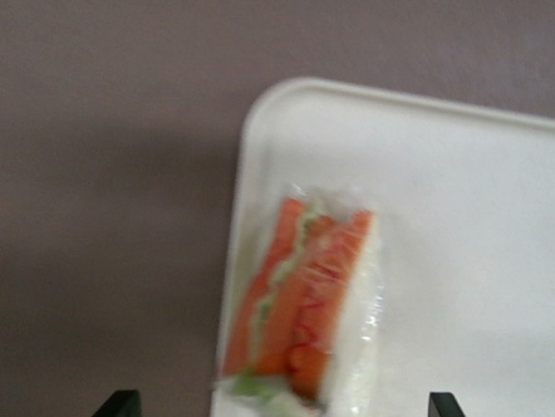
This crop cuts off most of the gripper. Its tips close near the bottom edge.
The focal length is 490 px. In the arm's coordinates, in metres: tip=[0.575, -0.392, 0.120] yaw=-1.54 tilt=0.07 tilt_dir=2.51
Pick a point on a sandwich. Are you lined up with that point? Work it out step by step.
Sandwich: pixel (308, 310)
Going straight down, the gripper lands at: (306, 312)
Error right in the image ≈ 0.000 m
Error up in the image ≈ 0.001 m
Image right, in the arm's axes = (cos(yaw), sin(yaw)) = (cos(-1.54), sin(-1.54)) = (0.031, -1.000)
Image up, in the arm's axes = (-sin(yaw), cos(yaw)) = (1.000, 0.031)
Move = error right × image right + error up × image up = 0.000 × (0.031, -1.000) + 0.001 × (1.000, 0.031) = (0.001, 0.000) m
New position = tip + move = (0.575, -0.392) + (0.001, 0.000) = (0.576, -0.392) m
Length of the move = √(0.001² + 0.000²) = 0.001 m
Lined up (within 0.02 m)? 0.001 < 0.02, so yes
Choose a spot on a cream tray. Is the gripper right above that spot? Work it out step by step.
Cream tray: pixel (549, 288)
Going straight down, the gripper lands at: (306, 312)
Error right in the image ≈ 0.135 m
Error up in the image ≈ 0.000 m
Image right, in the arm's axes = (cos(yaw), sin(yaw)) = (cos(-1.54), sin(-1.54)) = (0.031, -1.000)
Image up, in the arm's axes = (-sin(yaw), cos(yaw)) = (1.000, 0.031)
Move = error right × image right + error up × image up = 0.135 × (0.031, -1.000) + 0.000 × (1.000, 0.031) = (0.004, -0.135) m
New position = tip + move = (0.575, -0.392) + (0.004, -0.135) = (0.579, -0.527) m
Length of the move = √(0.004² + (-0.135)²) = 0.135 m
Lined up (within 0.02 m)? 0.135 ≥ 0.02, so no
